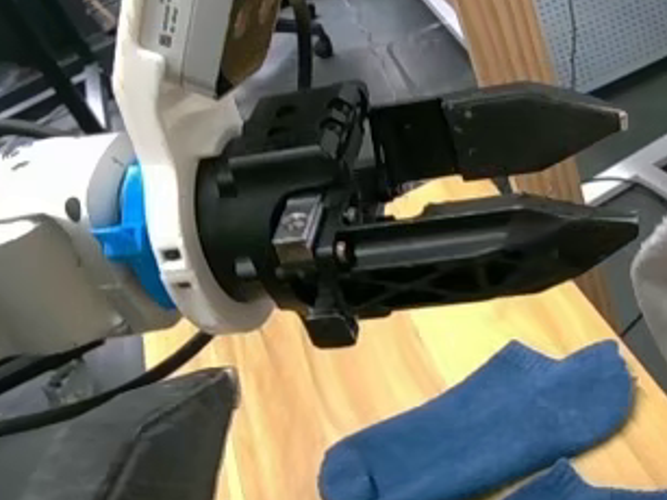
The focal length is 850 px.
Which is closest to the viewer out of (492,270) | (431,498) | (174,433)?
(174,433)

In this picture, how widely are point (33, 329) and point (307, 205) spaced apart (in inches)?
3.97

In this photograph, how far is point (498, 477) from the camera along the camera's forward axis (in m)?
0.43

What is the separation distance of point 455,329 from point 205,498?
1.490 ft

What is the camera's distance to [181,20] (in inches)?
8.55

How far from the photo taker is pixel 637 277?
0.28 metres

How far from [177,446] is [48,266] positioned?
187 mm

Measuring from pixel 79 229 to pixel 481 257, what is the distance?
11.8 centimetres

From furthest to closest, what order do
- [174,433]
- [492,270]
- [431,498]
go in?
[431,498], [492,270], [174,433]

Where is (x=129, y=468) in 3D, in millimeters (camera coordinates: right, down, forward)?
(-18, 19, 76)

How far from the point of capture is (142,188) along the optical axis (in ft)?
0.84

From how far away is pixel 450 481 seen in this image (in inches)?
17.07

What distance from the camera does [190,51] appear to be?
0.725 ft

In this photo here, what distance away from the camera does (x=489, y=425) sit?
0.46m

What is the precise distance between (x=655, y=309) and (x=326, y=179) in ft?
0.42

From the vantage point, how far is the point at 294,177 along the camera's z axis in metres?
0.24

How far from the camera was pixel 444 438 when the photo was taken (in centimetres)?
46.3

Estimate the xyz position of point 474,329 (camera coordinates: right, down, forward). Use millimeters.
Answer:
(90, 50, 529)

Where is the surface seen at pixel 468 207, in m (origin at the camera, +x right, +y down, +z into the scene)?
(0.035, -0.011, 0.218)

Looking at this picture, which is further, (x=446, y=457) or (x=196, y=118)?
(x=446, y=457)

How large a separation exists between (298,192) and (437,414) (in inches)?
10.83

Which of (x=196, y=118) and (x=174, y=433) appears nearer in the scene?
(x=174, y=433)
